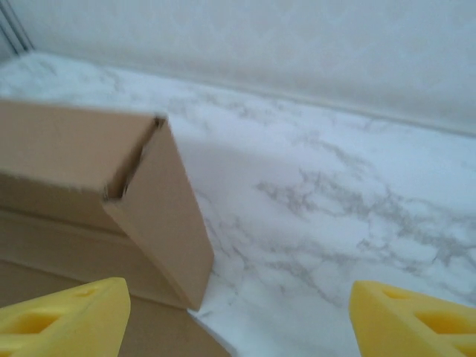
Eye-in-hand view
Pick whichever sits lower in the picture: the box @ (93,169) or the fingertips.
the fingertips

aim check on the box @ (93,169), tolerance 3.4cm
no

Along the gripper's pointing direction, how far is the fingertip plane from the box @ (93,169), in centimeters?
3.6cm

